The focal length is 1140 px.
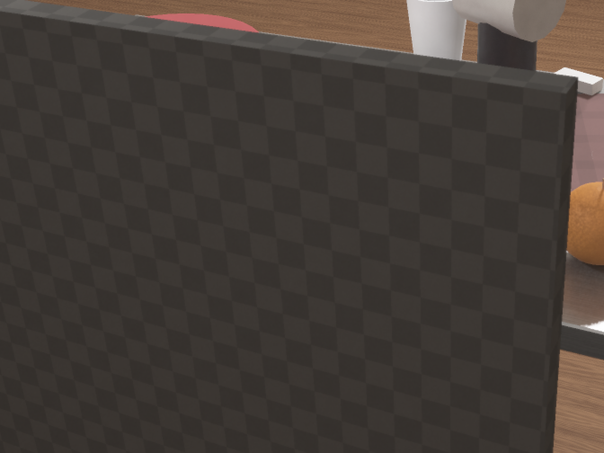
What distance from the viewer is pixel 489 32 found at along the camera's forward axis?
123.9cm

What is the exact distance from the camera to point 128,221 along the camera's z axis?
0.71 metres

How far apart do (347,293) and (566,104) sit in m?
0.18

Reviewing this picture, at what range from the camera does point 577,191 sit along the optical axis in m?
1.01

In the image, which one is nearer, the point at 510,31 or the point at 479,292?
the point at 479,292

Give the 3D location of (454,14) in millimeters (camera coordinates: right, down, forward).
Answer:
(182, -252, 1353)

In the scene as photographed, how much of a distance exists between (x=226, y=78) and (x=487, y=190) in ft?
0.51

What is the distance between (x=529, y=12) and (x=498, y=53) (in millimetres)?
62

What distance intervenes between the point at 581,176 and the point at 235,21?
58.3 centimetres

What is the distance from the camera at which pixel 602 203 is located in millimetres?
992

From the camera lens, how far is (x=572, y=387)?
190.1 cm

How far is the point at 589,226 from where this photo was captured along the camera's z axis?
3.251 ft

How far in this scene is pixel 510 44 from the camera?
1.24m

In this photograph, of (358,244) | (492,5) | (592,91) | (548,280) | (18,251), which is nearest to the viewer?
(548,280)

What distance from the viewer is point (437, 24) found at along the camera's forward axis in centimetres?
135.7

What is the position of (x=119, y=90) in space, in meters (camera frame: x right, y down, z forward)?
(-0.105, -0.078, 0.655)

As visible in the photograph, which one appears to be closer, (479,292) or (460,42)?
(479,292)
